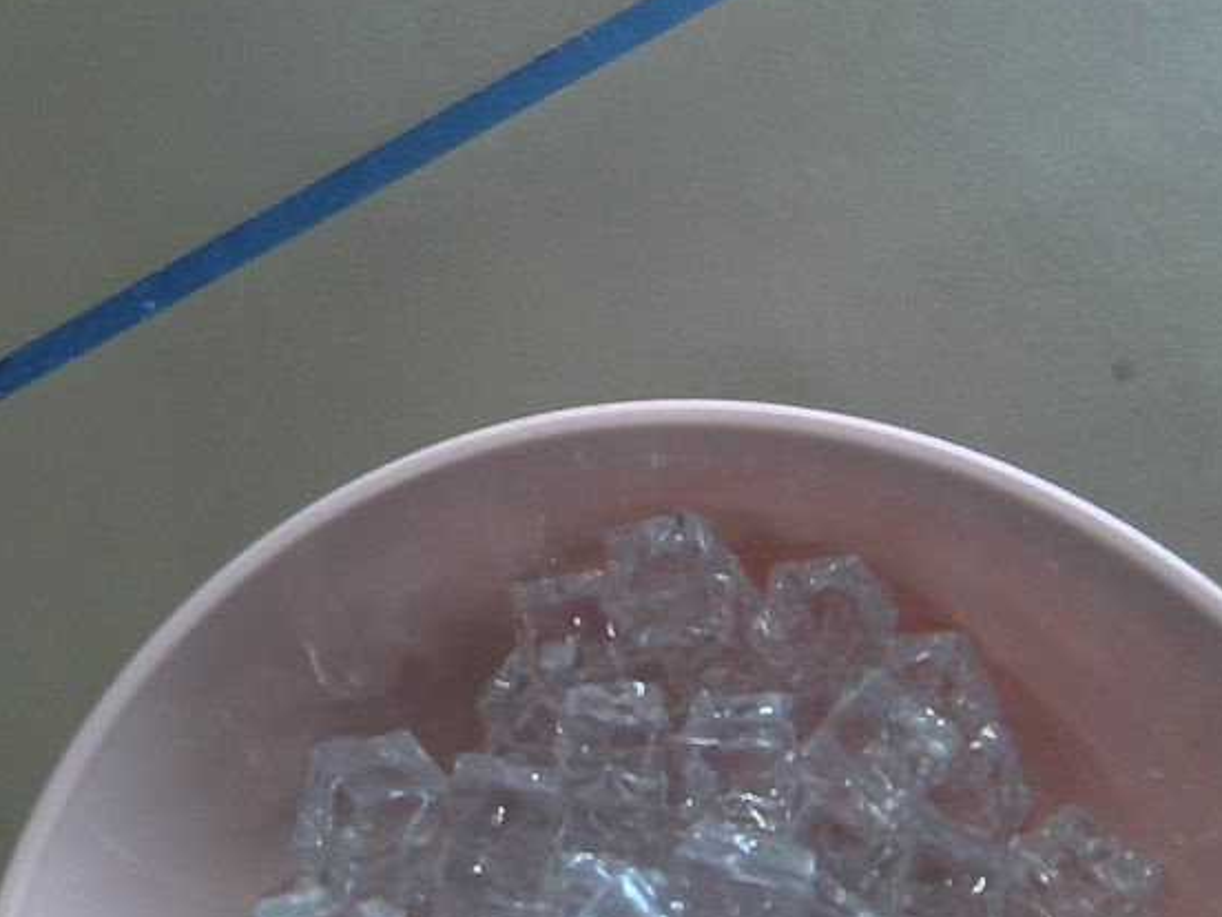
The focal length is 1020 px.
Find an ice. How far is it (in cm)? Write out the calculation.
Pixel: (368, 820)
Opposite edges: (301, 806), (440, 822)
Apparent size = √((440 - 301)² + (822 - 806)²) = 140 px
Real size ≈ 2.7 cm
Depth = focal length × real size / apparent size = 1020 × 2.7 / 140 = 19.7 cm
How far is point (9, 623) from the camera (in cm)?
25.7
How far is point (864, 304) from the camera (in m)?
0.233
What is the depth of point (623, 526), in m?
0.179
